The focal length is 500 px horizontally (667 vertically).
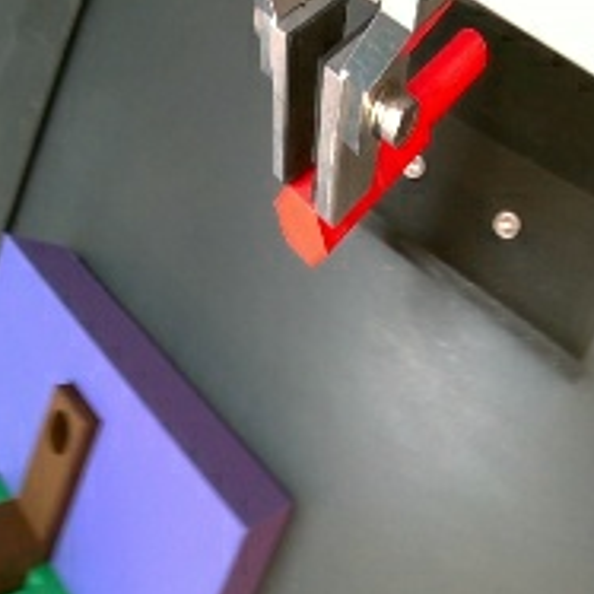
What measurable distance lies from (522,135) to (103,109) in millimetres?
296

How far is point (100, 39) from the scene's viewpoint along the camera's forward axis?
38.1cm

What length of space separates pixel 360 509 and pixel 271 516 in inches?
1.86

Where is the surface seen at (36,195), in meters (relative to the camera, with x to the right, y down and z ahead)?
(-0.215, -0.063, 0.403)

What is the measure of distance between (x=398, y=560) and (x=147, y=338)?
188 mm

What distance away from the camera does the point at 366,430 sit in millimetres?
265

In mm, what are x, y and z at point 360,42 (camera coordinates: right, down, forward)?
(15, -44, 114)

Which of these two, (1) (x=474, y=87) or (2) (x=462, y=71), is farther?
(1) (x=474, y=87)

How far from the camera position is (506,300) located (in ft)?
0.760

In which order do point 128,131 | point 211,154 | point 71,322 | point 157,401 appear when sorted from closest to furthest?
point 157,401
point 71,322
point 211,154
point 128,131

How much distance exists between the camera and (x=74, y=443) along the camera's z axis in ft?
0.900

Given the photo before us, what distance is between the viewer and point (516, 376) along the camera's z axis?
23.5 cm

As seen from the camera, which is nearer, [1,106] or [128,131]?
[128,131]

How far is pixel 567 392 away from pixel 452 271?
73 millimetres

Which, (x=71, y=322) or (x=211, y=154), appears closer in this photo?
(x=71, y=322)

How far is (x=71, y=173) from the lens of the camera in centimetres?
38.6

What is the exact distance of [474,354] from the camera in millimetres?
244

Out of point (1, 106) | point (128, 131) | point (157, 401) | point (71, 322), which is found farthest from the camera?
point (1, 106)

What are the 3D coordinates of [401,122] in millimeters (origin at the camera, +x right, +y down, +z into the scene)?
(25, -31, 118)

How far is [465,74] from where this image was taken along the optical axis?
202 mm

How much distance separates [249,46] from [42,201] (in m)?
0.206

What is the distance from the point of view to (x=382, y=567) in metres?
0.258

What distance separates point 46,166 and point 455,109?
1.065 feet
